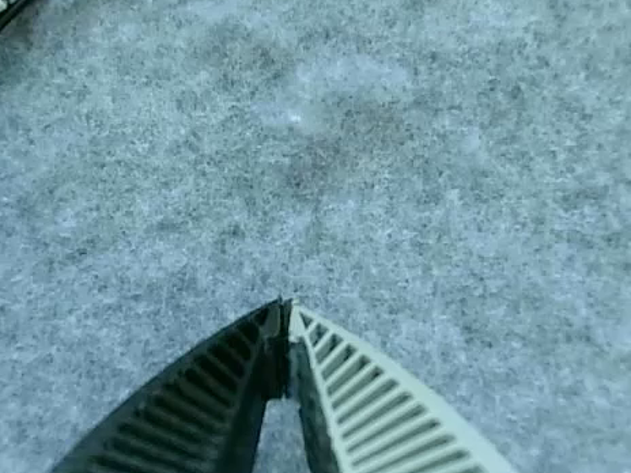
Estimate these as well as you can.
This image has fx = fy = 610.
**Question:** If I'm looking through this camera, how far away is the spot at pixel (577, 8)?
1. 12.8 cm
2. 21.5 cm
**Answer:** 1.

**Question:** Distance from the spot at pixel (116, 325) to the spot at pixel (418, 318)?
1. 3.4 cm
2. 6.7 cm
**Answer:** 2.

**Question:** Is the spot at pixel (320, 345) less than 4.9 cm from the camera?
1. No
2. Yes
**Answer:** 1.

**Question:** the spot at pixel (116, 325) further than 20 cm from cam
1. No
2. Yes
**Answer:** 1.

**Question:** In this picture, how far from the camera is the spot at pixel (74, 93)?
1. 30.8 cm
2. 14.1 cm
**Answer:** 2.

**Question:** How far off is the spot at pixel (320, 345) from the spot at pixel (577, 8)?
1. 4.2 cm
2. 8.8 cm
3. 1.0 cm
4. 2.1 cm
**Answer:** 2.

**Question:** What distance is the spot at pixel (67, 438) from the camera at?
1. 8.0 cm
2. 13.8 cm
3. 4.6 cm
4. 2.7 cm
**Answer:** 2.

